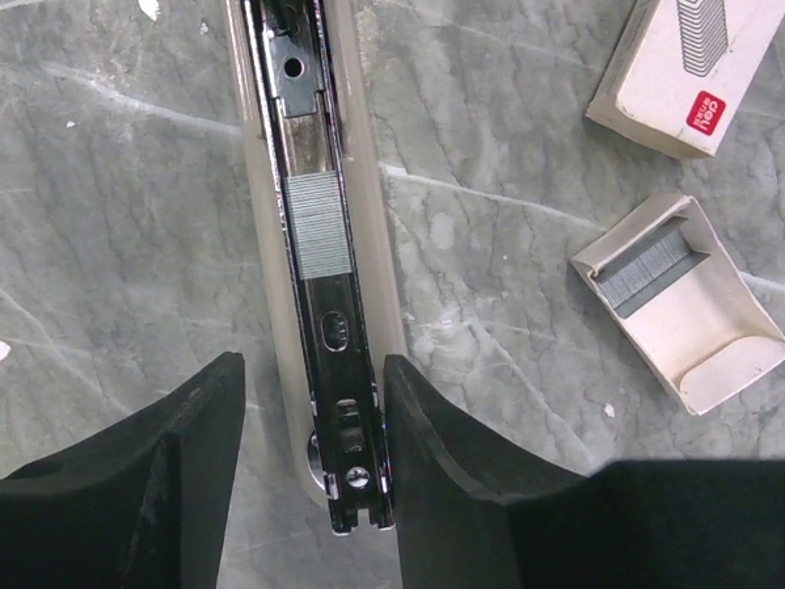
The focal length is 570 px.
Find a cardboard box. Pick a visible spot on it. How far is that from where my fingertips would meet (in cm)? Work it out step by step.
Where the fingertips would meet: at (310, 369), depth ≈ 14.9 cm
Cardboard box: at (699, 32), depth ≈ 13.2 cm
Forward = object depth - fingertip depth = 13.2 - 14.9 = -1.7 cm
Right of the fingertips ≈ 9.2 cm
Down from the fingertips ≈ -8.1 cm
Straight-line distance = sqrt(forward^2 + right^2 + down^2) = sqrt((-1.7)^2 + 9.2^2 + (-8.1)^2) = 12.4 cm
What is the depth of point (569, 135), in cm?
15.4
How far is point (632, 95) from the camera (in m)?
0.14
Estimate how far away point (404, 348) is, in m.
0.16
